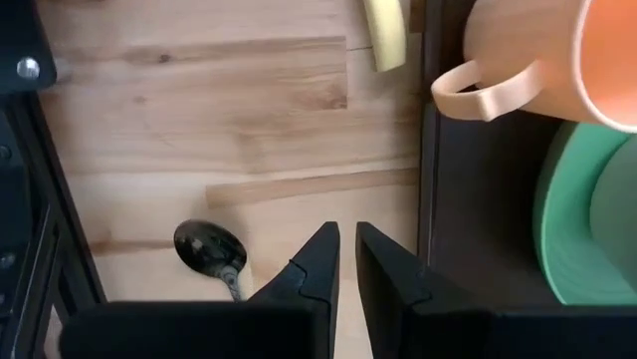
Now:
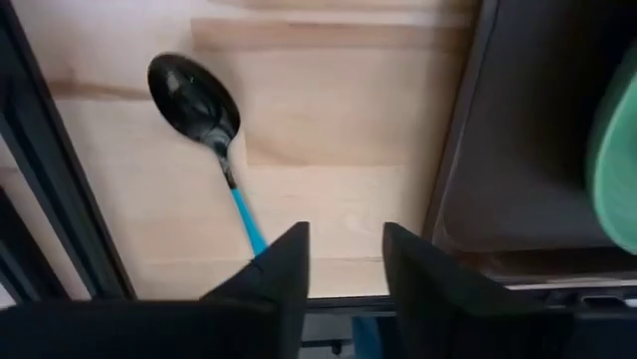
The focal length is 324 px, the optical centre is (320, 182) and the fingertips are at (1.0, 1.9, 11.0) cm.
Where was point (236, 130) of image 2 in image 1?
[244, 264]
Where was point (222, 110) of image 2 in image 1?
[235, 254]
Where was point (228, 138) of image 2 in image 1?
[237, 271]
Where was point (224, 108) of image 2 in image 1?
[237, 253]
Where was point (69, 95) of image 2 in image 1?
[105, 252]
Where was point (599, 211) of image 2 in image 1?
[548, 277]
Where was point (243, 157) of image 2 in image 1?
[249, 282]
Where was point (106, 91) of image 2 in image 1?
[135, 244]
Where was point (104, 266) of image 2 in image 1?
out of view
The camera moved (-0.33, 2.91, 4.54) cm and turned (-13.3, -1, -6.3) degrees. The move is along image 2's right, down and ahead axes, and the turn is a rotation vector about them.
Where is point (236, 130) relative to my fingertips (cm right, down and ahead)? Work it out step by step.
Same point in image 1: (244, 264)
Lens distortion: small
Corrected for the turn = (244, 264) rotated by (13.3, 1, 6.3) degrees = (248, 179)
Disparity in y = 179 - 130 = 49 px
Pixels from centre = 179 - 182 = -3 px
Depth = (focal length * move down - pixels from centre * move ahead) / disparity = (324 * 2.91 - (-3) * 4.54) / 49 = (942.84 - (-13.62)) / 49 = 956.46 / 49 = 19.5 cm
Right of the camera = (x - centre x) * depth / focal length = (236 - 320) * 19.5 / 324 = -5.1 cm
Down from the camera = (y - centre y) * depth / focal length = (130 - 182) * 19.5 / 324 = -3.1 cm
From the fingertips = (right, down, depth) - fingertips = (-5.1, -3.1, 19.5) - (1.0, 1.9, 11.0) = (-6.1, -5.0, 8.5) cm
Between the fingers? no
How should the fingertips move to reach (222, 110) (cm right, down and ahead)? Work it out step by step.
Same point in image 1: (235, 254)
Lens distortion: small
Corrected for the turn = (235, 254) rotated by (13.3, 1, 6.3) degrees = (240, 168)
Disparity in y = 168 - 110 = 58 px
Pixels from centre = 168 - 182 = -14 px
Depth = (focal length * move down - pixels from centre * move ahead) / disparity = (324 * 2.91 - (-14) * 4.54) / 58 = (942.84 - (-63.56)) / 58 = 1006.4 / 58 = 17.4 cm
Right of the camera = (x - centre x) * depth / focal length = (222 - 320) * 17.4 / 324 = -5.3 cm
Down from the camera = (y - centre y) * depth / focal length = (110 - 182) * 17.4 / 324 = -3.9 cm
From the fingertips = (right, down, depth) - fingertips = (-5.3, -3.9, 17.4) - (1.0, 1.9, 11.0) = (-6.3, -5.8, 6.4) cm
Between the fingers? no
